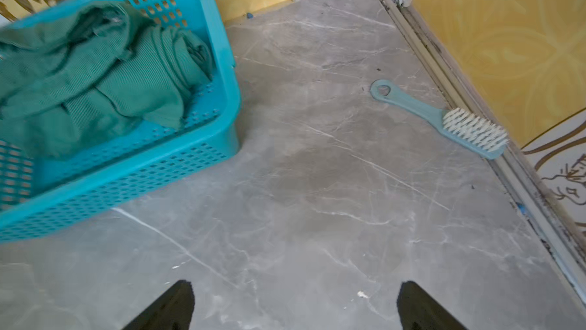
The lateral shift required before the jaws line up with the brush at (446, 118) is 19 centimeters to the right.
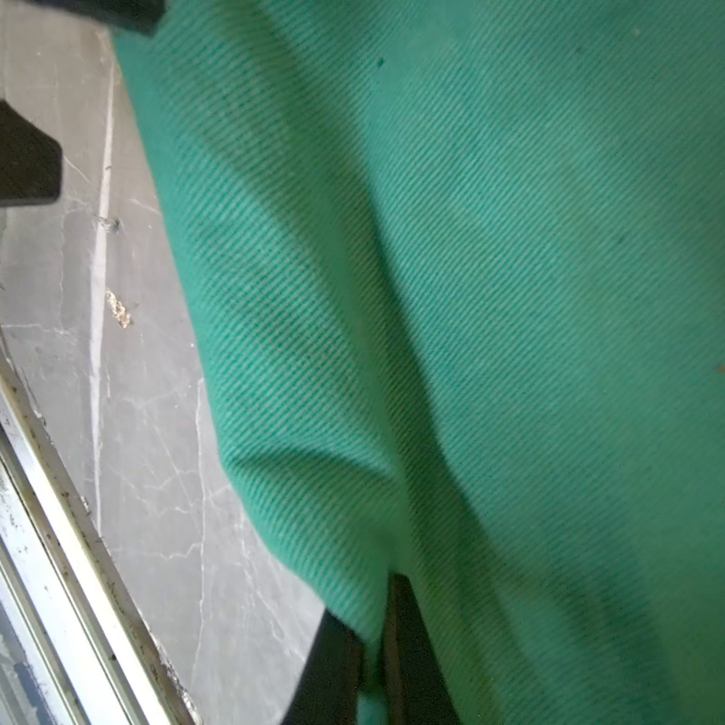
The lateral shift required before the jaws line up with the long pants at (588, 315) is 5 centimeters to the right.
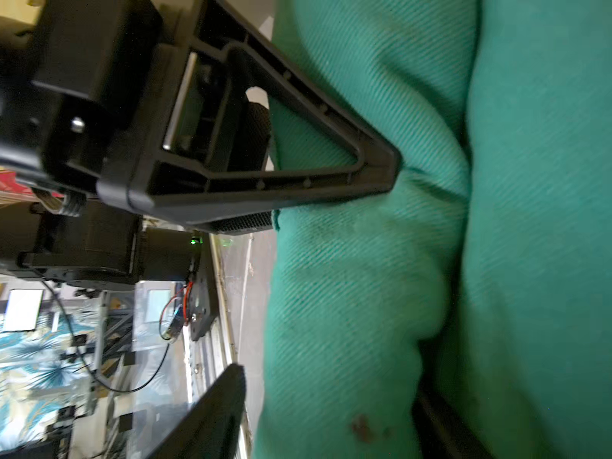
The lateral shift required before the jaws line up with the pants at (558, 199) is 6 centimeters to the right.
